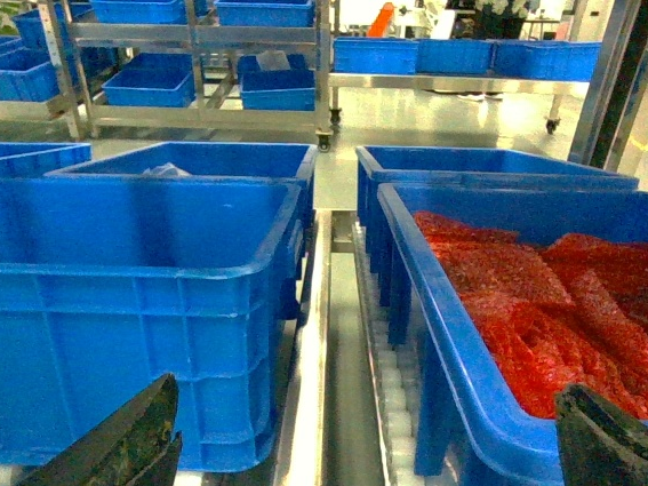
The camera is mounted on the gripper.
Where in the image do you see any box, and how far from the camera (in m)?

121,310, 0.296 metres

